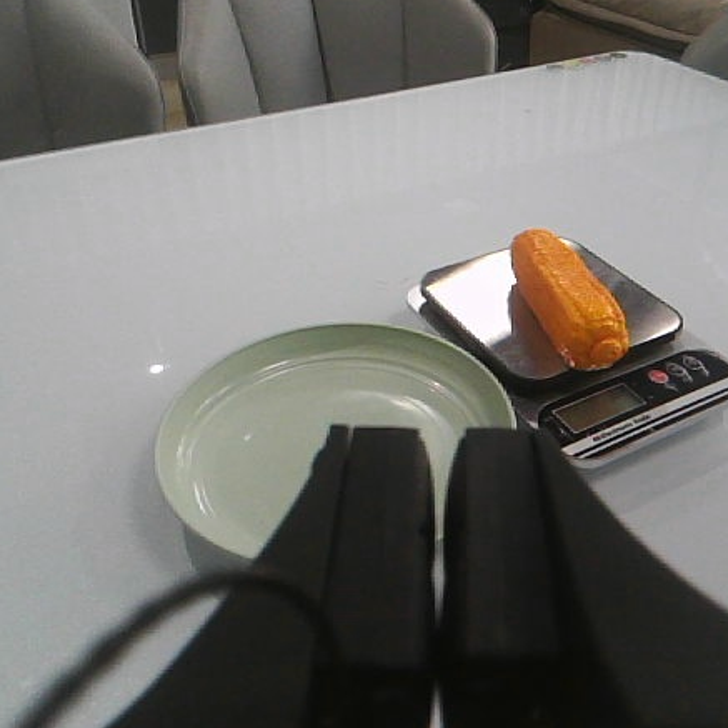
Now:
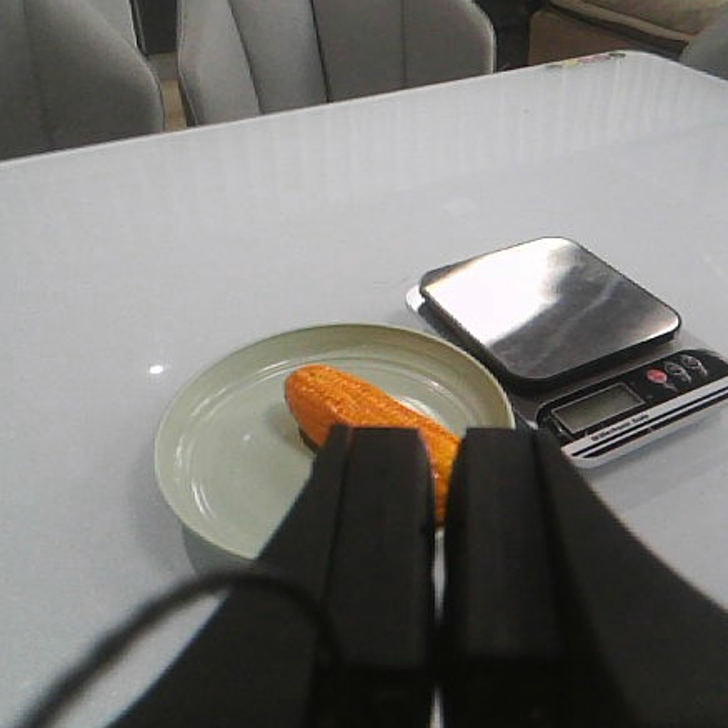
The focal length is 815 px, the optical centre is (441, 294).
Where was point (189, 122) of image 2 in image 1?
[189, 121]
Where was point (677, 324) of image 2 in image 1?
[678, 324]
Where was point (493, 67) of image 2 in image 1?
[495, 67]
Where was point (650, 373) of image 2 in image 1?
[652, 374]
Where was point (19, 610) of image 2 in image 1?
[19, 609]
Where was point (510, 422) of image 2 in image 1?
[511, 422]
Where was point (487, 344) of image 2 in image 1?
[488, 343]
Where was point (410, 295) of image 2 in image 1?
[411, 295]
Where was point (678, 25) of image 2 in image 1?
[679, 26]
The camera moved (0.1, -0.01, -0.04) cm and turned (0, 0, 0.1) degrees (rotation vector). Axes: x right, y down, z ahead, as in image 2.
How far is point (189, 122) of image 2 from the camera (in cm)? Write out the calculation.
Match in image 1: (189, 121)
Lens distortion: small
With the camera's turn undone = (189, 121) rotated by (0, 0, -0.1) degrees = (189, 121)
Disparity in y = 121 - 122 = -1 px, too small to triangulate
Estimated depth ≈ 110.5 cm
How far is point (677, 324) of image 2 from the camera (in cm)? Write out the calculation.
Match in image 1: (678, 324)
Lens distortion: small
With the camera's turn undone = (678, 324) rotated by (0, 0, -0.1) degrees = (678, 324)
Disparity in x = 678 - 677 = 1 px, too small to triangulate
Estimated depth ≈ 53.0 cm
